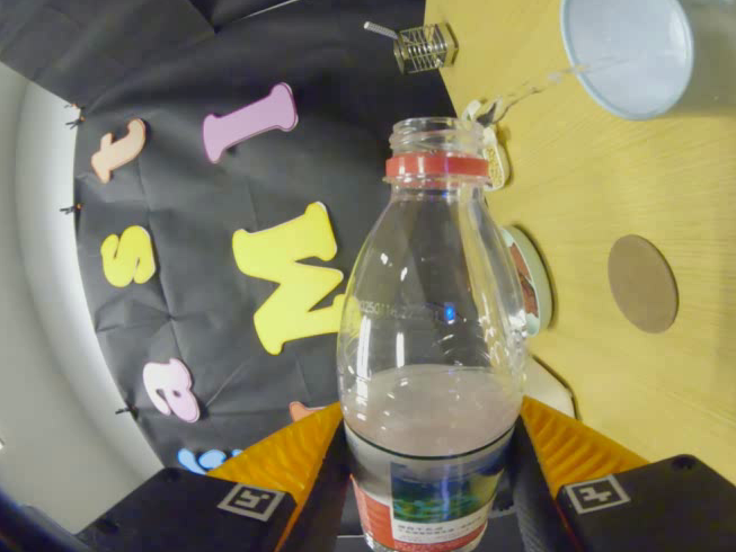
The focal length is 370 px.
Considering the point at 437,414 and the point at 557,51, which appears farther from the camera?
the point at 557,51

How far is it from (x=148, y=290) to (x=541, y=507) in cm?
120.5

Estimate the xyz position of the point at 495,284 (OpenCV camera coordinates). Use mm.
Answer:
(34, 3, 95)

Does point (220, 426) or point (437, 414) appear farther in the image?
point (220, 426)

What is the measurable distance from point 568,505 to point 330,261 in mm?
811

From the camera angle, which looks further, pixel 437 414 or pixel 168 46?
pixel 168 46

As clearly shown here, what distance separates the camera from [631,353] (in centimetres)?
32.1

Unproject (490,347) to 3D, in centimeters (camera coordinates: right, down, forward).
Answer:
(3.3, 2.3, 9.5)

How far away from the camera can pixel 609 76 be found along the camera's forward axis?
0.113 m

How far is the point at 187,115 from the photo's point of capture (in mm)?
924

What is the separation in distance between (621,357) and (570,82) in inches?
13.93

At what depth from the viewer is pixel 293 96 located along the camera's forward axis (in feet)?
2.771

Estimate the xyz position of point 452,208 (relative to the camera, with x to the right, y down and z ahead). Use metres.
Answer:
(0.022, -0.021, 0.095)

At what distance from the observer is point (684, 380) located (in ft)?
0.755

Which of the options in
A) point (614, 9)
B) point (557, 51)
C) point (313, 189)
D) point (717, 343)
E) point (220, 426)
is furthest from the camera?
point (220, 426)

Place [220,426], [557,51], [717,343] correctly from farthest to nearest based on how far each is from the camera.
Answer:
[220,426] → [557,51] → [717,343]

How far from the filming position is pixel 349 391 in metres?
0.107

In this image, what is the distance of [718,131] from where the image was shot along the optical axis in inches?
5.18

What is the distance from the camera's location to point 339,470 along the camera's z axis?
11.1 centimetres

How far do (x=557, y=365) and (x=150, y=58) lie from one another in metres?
1.539

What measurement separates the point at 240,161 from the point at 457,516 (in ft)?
3.199

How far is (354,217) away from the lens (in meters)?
0.830

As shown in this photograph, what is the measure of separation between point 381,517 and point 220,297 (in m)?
0.932
